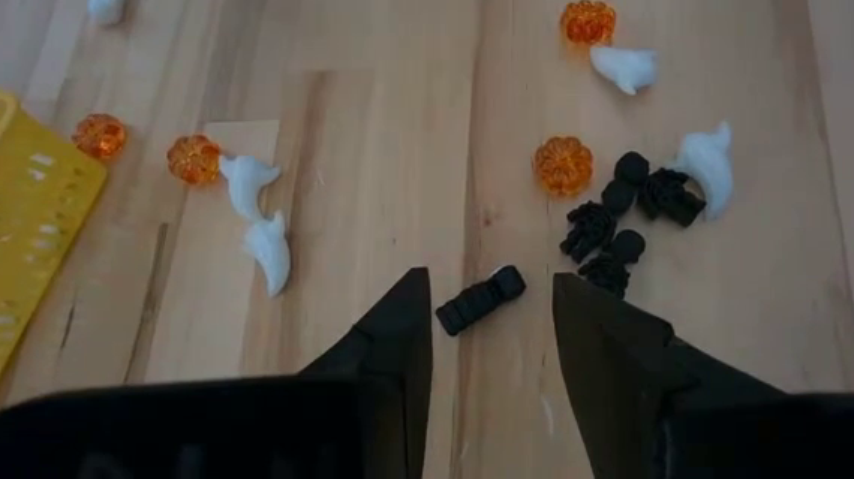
I need the orange bead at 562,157 at the yellow bin at 45,177. Do I move it left or right in the picture?
A) right B) left
B
The small white ghost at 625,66 stays where it is. Does the yellow bin at 45,177 need to be moved left or right to reach it?
A) right B) left
A
Is the orange bead too wide for the jaws at an opening of 0.01 meters?
A) No B) Yes
B
Would a finger opening of 0.026 meters be wide enough for the small white ghost?
A) No B) Yes
B
Assuming the orange bead stays put, should the small white ghost be carried down or up in the picture to reach it?
A) up B) down
B
